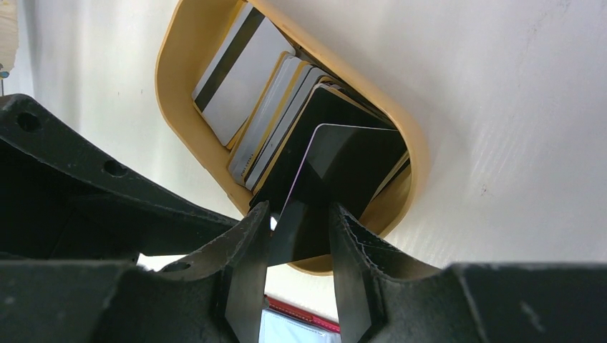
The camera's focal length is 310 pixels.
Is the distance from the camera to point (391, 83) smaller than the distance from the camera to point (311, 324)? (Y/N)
Y.

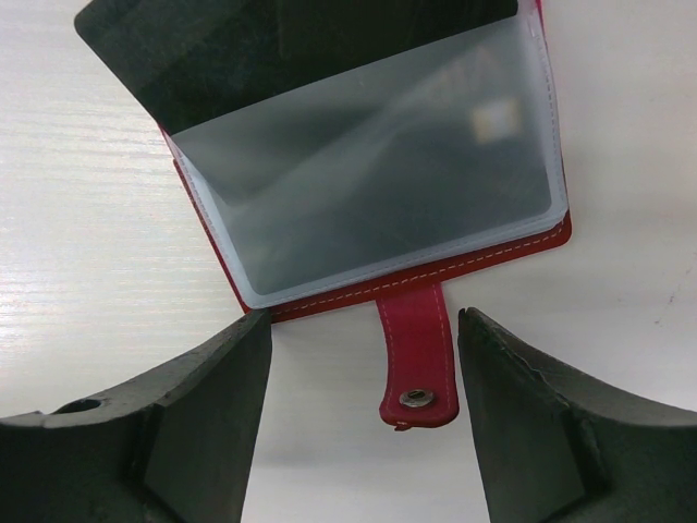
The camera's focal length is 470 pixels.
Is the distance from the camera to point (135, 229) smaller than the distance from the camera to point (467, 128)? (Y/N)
N.

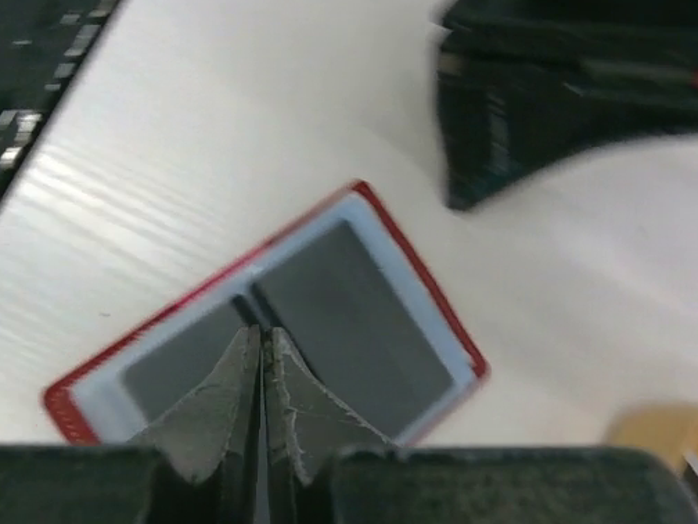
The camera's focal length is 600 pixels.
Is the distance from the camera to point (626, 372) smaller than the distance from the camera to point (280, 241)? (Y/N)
N.

